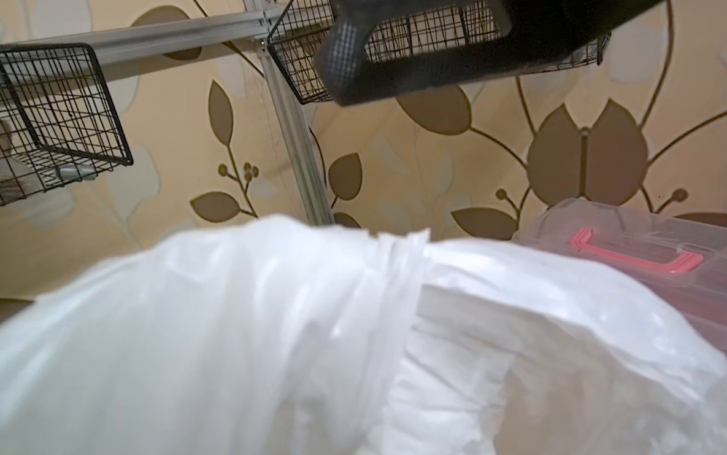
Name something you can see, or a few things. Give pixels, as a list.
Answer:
- white bag (194,409)

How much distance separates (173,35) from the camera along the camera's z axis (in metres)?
0.566

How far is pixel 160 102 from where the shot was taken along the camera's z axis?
0.577 meters

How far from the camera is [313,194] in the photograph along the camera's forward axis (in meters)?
0.801

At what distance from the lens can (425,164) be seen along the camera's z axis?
0.676m

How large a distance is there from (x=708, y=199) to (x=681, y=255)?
15.0cm

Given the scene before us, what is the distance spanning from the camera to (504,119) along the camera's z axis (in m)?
0.581

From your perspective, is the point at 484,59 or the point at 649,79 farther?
the point at 649,79

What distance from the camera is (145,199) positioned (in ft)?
1.833

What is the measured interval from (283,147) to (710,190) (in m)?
0.643

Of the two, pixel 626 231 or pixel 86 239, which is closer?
pixel 626 231

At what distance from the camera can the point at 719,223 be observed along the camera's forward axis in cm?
48.6

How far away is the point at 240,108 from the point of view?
68.2 cm

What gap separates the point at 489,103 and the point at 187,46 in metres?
0.410

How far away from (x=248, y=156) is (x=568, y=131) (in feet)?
1.592

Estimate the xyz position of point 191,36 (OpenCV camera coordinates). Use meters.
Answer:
(-0.223, -0.233, 0.589)

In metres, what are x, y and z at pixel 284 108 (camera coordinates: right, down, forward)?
(-0.132, -0.188, 0.742)

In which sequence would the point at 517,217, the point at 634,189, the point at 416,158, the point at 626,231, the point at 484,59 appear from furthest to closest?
the point at 416,158 > the point at 517,217 > the point at 634,189 > the point at 626,231 > the point at 484,59
